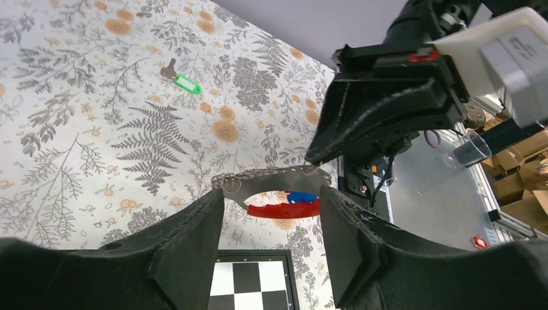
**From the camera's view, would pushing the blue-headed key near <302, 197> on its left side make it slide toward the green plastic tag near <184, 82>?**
no

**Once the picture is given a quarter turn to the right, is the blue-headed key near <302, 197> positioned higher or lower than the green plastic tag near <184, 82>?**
lower

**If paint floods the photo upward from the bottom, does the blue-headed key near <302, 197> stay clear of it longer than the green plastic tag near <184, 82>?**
no

